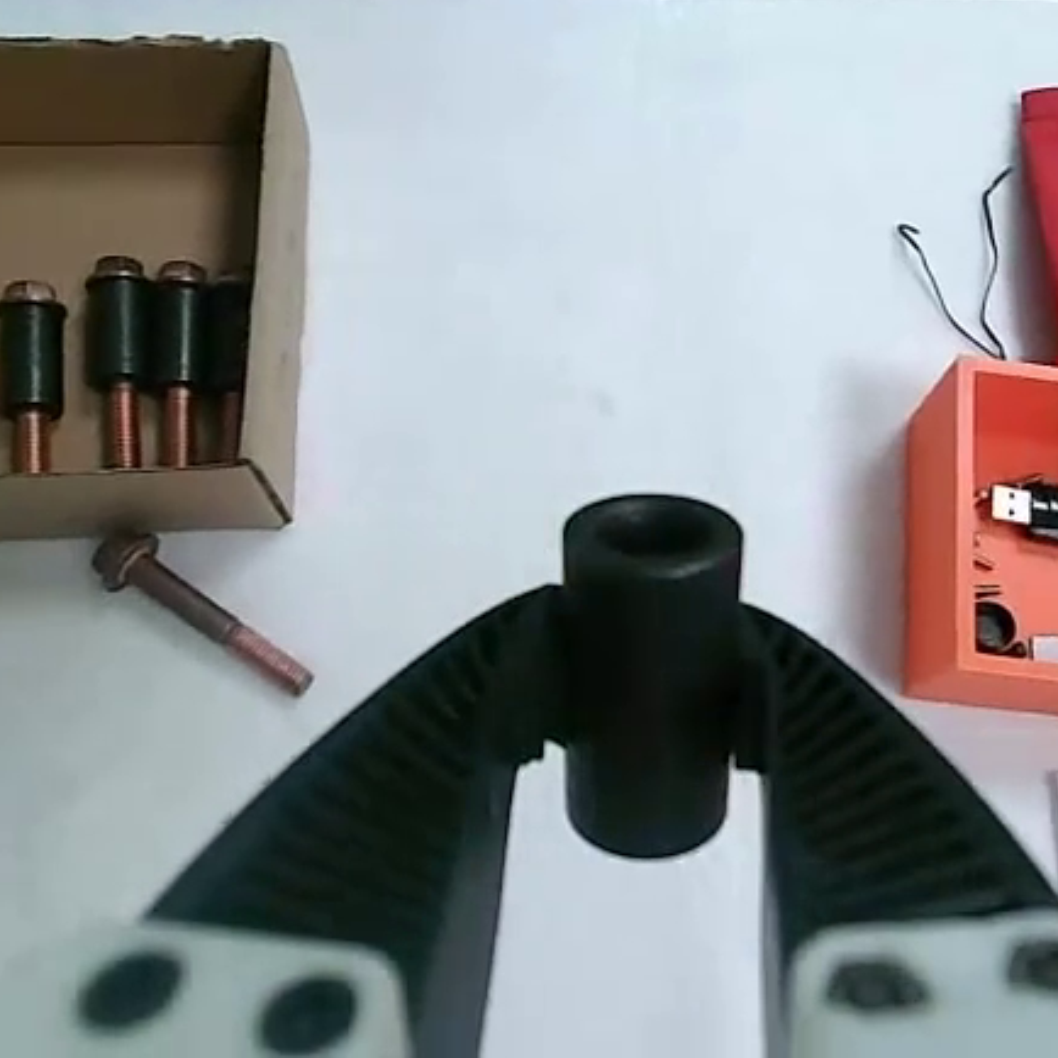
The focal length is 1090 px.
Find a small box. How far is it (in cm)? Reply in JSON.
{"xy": [934, 549], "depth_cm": 35.0}
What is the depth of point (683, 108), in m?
0.436
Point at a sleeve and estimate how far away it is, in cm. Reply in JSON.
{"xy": [649, 730], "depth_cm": 13.0}
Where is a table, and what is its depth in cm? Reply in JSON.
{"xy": [615, 254], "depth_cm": 40.9}
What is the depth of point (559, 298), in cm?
40.0
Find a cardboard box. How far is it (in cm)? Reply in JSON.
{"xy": [274, 208], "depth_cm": 34.4}
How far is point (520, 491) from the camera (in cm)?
37.2
